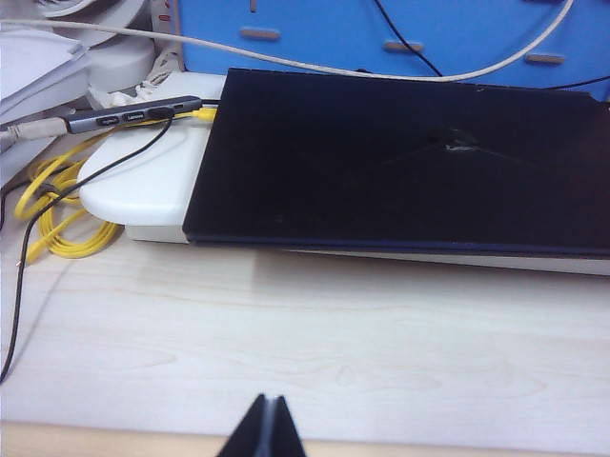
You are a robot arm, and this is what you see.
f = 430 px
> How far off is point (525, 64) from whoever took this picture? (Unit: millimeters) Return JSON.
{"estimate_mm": 467}
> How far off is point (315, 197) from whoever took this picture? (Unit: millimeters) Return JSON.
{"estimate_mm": 266}
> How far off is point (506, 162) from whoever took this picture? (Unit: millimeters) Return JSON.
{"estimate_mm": 312}
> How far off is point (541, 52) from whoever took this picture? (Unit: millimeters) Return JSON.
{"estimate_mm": 459}
